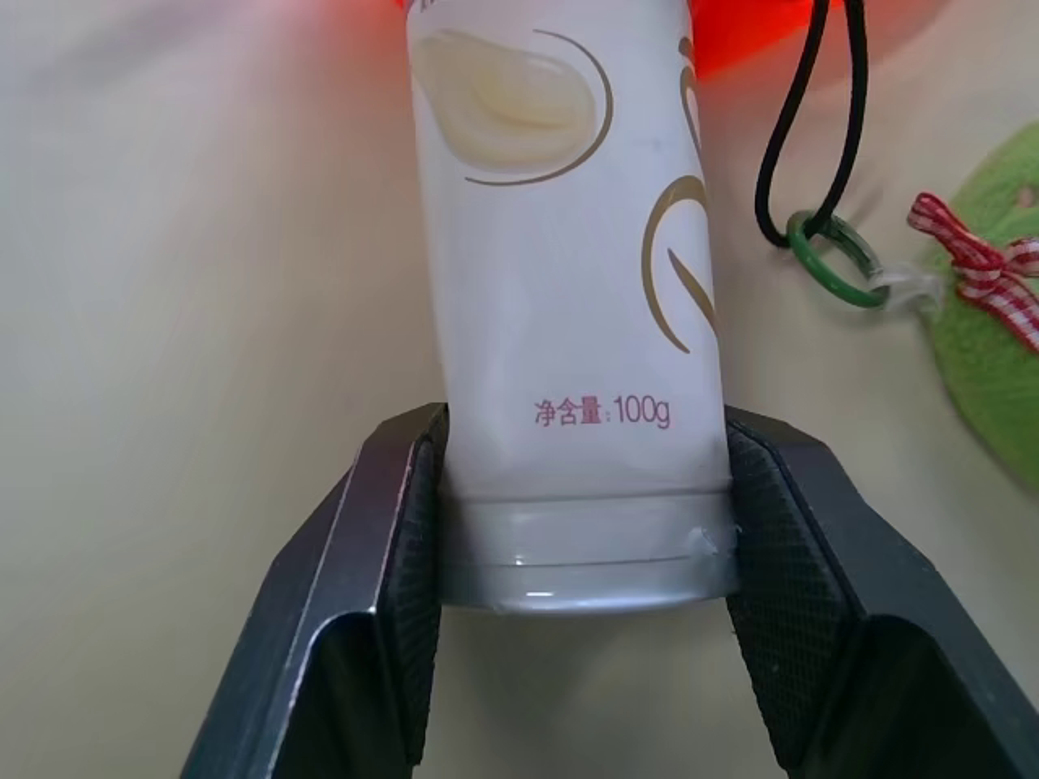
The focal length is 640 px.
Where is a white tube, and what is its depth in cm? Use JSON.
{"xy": [586, 474], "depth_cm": 7.7}
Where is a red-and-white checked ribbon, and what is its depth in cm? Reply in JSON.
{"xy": [991, 271], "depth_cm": 11.2}
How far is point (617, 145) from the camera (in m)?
0.088
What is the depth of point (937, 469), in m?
0.112
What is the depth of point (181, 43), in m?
0.143
